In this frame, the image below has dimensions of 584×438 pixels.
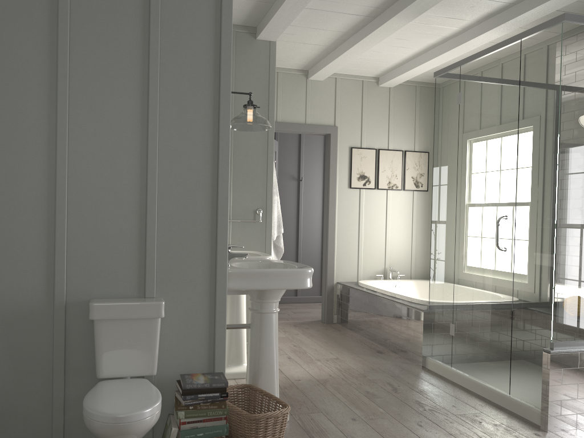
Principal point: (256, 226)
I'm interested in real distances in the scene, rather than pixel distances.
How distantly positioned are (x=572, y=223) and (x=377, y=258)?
9.62ft

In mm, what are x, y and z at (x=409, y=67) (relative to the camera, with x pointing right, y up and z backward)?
(1548, 1609, -5091)

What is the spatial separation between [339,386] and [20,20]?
114 inches

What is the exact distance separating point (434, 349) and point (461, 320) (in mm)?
428

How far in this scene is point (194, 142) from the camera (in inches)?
95.5

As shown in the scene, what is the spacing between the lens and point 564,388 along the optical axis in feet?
9.38

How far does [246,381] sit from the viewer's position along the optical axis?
9.77 feet

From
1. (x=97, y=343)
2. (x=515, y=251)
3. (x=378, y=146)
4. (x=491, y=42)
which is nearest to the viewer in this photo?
(x=97, y=343)

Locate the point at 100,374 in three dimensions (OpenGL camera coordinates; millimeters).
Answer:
(-696, -655, -2238)

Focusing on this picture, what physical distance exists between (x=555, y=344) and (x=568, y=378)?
0.21 meters

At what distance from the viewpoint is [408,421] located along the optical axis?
2.94 metres

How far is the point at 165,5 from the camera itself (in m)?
2.37

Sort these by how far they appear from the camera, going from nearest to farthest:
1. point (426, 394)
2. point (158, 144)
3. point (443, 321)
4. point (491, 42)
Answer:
1. point (158, 144)
2. point (426, 394)
3. point (443, 321)
4. point (491, 42)

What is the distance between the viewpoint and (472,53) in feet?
15.9

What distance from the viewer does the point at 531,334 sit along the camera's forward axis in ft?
9.94

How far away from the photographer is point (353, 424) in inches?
114

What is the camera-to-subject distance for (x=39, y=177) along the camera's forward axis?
7.39 feet

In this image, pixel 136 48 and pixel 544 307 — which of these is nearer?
pixel 136 48

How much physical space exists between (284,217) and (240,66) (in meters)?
2.91

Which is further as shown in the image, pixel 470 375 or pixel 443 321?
pixel 443 321

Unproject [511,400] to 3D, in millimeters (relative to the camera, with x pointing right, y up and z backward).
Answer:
(1588, -1081, -3146)

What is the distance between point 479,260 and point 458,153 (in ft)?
2.67

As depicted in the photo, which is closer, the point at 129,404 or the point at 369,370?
the point at 129,404
